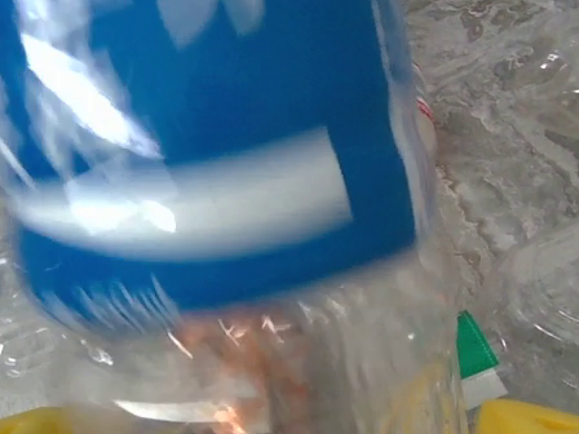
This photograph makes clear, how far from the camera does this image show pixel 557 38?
9.98 inches

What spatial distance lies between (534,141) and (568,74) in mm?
52

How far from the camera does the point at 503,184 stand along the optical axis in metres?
0.28

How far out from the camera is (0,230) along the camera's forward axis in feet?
1.58

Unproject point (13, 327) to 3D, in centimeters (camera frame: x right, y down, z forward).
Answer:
(-21.6, 8.7, 38.2)

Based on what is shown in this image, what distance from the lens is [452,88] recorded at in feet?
1.11

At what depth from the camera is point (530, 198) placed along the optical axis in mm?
268

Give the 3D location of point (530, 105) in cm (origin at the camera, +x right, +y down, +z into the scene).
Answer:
(13.5, -6.3, 29.0)

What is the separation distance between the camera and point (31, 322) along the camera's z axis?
37.6cm

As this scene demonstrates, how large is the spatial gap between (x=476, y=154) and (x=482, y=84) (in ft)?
0.20

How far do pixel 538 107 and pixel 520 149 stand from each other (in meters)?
0.03

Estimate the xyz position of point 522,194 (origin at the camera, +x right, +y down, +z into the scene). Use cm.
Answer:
(12.3, -1.2, 27.1)

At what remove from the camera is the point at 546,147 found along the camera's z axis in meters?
0.28

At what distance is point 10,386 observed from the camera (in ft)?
1.13

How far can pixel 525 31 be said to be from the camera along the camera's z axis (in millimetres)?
344

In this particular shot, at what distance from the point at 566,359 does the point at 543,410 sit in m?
0.15

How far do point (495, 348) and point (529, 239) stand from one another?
0.198 ft
